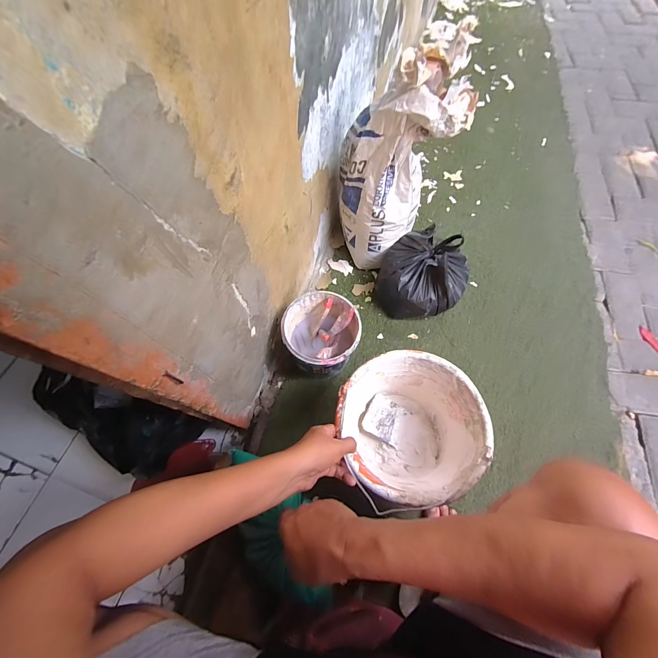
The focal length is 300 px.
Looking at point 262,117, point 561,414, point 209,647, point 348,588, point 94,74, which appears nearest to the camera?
point 94,74

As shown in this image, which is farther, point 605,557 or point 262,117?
point 262,117

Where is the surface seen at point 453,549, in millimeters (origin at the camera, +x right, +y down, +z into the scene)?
(110, 195, 267)

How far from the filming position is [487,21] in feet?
4.910

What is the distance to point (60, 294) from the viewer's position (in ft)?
0.710

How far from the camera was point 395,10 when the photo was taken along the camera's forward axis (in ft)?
2.869

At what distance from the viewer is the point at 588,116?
122.0 centimetres

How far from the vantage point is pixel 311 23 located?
446 millimetres

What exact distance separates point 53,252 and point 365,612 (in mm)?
756

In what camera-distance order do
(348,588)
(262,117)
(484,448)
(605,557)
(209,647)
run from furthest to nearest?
(348,588), (484,448), (262,117), (209,647), (605,557)

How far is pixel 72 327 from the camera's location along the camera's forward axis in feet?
0.773

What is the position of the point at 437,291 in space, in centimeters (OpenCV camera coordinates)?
(26.6, -9.1, 74.7)

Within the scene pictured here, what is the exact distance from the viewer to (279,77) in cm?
41.1

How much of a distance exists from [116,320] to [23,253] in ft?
0.300

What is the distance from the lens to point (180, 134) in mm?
280

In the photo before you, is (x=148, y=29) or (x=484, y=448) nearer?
(x=148, y=29)

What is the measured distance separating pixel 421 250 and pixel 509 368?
38.1 cm

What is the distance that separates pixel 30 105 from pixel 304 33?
420mm

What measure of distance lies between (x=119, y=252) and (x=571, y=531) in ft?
1.411

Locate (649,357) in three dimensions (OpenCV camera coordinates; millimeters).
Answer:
(867, 77, 820)

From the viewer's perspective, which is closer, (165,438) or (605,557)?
(605,557)

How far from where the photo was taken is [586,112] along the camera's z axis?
122.8cm

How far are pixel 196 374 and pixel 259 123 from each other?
35.1 centimetres
